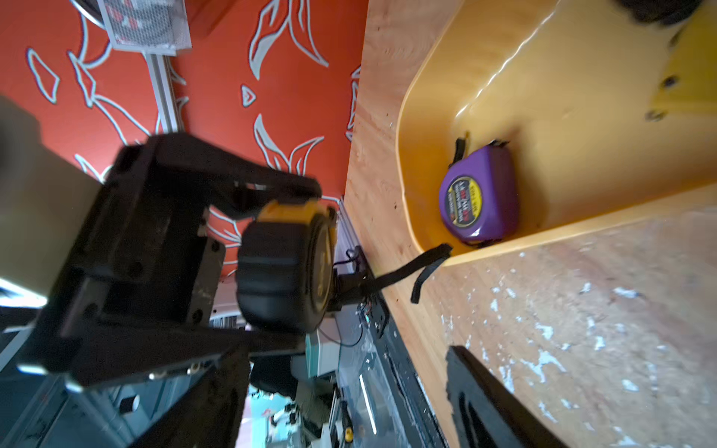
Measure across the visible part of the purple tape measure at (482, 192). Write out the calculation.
Actual span ≈ 6.4 cm
Edge pixels: (440, 190), (517, 195)
Apparent span = √((517 − 440)² + (195 − 190)²) = 77 px
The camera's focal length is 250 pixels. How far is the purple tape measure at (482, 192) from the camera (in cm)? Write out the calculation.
Distance from the camera = focal length × actual span ÷ apparent span = 250 × 6.4 ÷ 77 = 20.8 cm
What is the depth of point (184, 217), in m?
0.14
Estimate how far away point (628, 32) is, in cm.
14.1
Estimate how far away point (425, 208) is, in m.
0.26
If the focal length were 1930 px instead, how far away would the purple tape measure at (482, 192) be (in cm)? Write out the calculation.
Distance from the camera = focal length × actual span ÷ apparent span = 1930 × 6.4 ÷ 77 = 160.4 cm
